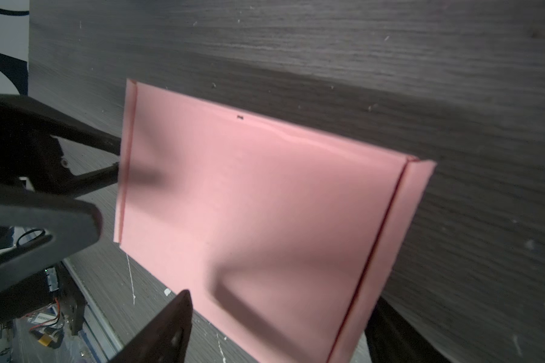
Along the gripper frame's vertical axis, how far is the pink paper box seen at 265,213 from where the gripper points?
Up 3.8 cm
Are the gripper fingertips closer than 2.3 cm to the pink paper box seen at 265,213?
No
